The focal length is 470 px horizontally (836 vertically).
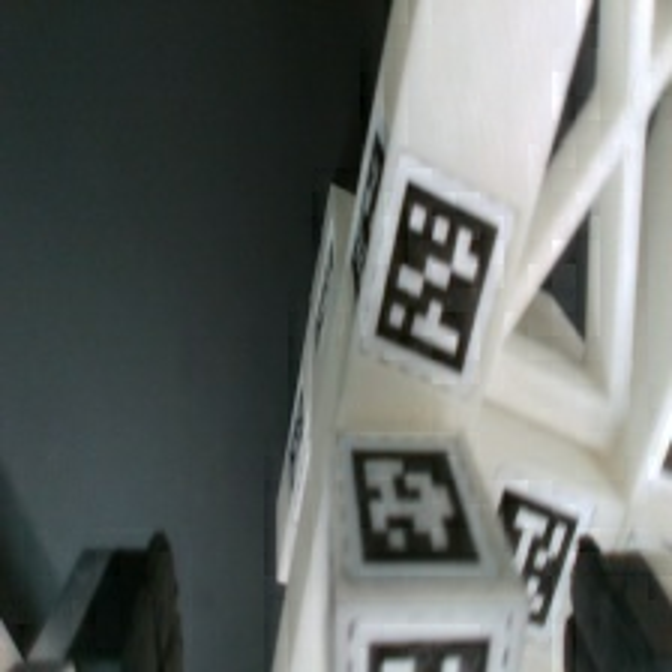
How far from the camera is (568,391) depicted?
113mm

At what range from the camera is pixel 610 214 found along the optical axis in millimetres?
105

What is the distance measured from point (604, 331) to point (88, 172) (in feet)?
0.597

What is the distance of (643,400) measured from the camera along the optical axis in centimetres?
10.8

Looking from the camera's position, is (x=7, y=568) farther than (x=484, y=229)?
Yes

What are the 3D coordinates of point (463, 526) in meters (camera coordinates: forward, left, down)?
(0.073, -0.019, 0.017)

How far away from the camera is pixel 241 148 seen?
18.9 cm

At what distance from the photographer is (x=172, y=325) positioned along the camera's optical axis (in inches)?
8.04

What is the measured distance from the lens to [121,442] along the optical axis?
21.6 centimetres

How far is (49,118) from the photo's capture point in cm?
18.2

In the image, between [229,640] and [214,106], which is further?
[229,640]

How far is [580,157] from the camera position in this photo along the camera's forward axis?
3.90 inches

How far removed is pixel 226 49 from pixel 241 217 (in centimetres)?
3.7

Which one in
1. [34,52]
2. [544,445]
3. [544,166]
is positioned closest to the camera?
[544,166]

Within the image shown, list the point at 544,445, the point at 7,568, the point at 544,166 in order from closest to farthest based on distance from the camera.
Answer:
the point at 544,166 < the point at 544,445 < the point at 7,568

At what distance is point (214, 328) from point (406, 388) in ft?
0.418

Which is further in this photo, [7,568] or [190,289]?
[7,568]

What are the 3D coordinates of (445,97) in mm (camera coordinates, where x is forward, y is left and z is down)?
(85, -19, -23)

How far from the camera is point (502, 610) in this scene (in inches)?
2.97

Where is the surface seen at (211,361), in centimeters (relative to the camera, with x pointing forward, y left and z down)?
(20.9, 5.7, 0.8)

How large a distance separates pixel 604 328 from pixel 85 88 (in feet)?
0.593

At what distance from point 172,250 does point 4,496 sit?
10.8 centimetres

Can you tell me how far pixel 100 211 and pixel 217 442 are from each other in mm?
74
